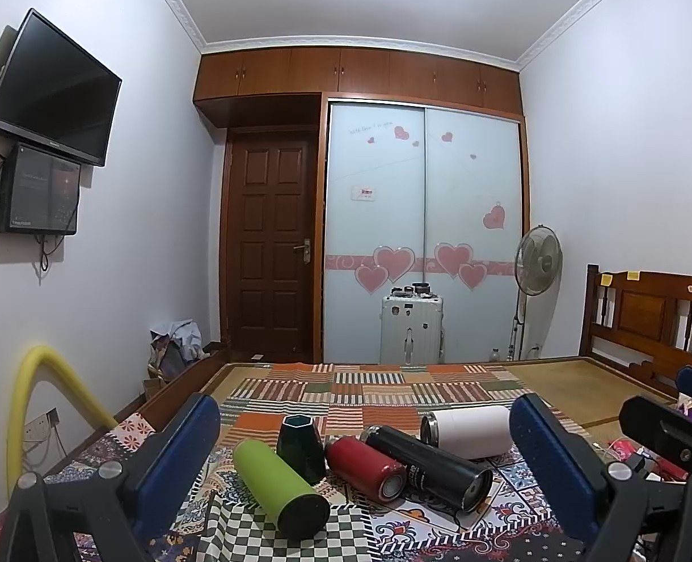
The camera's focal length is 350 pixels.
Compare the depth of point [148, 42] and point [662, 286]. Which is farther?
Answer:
point [148, 42]
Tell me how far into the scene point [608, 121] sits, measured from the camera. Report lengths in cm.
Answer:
131
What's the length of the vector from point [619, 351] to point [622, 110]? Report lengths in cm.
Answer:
124
